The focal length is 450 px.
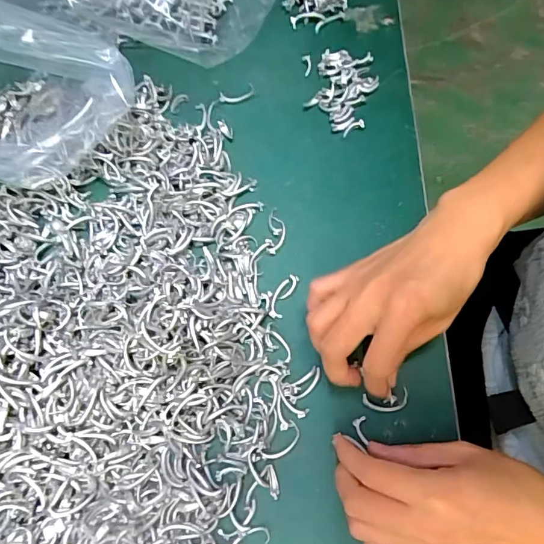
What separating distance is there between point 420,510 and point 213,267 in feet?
0.716

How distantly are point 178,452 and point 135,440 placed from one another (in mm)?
31

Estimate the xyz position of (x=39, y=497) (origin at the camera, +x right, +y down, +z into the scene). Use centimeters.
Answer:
(-14.2, 14.0, 27.5)

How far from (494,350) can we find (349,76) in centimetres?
27.3

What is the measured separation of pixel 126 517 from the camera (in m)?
0.273

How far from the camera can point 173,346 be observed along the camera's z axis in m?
0.293

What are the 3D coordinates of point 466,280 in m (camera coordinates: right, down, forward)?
(0.119, 0.006, 0.268)

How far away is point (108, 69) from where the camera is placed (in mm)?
369

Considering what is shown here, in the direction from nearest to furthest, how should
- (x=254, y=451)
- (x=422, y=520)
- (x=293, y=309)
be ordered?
(x=422, y=520) → (x=254, y=451) → (x=293, y=309)

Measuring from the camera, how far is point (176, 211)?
14.35 inches

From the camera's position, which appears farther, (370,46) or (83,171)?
(370,46)

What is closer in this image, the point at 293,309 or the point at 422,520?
the point at 422,520

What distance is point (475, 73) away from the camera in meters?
1.381

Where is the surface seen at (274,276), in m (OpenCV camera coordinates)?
(0.003, 0.006, 0.345)

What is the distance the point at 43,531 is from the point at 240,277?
203mm

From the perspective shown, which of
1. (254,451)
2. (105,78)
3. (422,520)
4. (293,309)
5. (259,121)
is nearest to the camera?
(422,520)

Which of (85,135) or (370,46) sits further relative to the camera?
(370,46)

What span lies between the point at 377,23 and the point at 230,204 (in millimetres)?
227

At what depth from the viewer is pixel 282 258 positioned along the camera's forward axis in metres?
0.351

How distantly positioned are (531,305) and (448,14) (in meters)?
1.495

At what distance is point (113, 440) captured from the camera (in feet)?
0.947

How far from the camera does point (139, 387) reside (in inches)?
11.93

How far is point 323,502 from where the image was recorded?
0.274 meters
